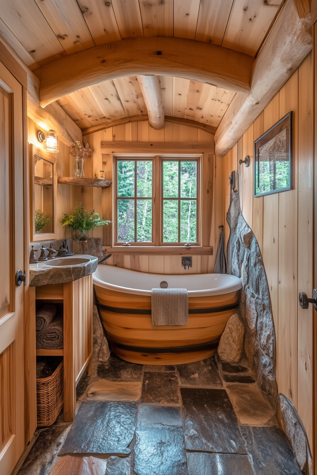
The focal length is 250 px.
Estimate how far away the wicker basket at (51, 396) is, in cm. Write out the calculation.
Edge pixels: (49, 356), (49, 425)
Real size ~ 41.5 cm
Size in the image = 425 - 356 = 69 px
Depth = focal length * real size / size in the image = 250 * 41.5 / 69 = 150.4 cm
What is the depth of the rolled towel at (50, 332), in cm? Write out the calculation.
Edge pixels: (57, 314), (57, 349)
Real size ~ 21.8 cm
Size in the image = 349 - 314 = 35 px
Depth = focal length * real size / size in the image = 250 * 21.8 / 35 = 155.7 cm
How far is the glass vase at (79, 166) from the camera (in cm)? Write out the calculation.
Edge pixels: (78, 156), (76, 176)
Real size ~ 22.3 cm
Size in the image = sqrt((78 - 76)**2 + (176 - 156)**2) = 20 px
Depth = focal length * real size / size in the image = 250 * 22.3 / 20 = 278.8 cm
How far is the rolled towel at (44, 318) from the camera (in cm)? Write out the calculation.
Edge pixels: (35, 324), (56, 307)
Real size ~ 17.0 cm
Size in the image = sqrt((56 - 35)**2 + (324 - 307)**2) = 27 px
Depth = focal length * real size / size in the image = 250 * 17.0 / 27 = 157.4 cm
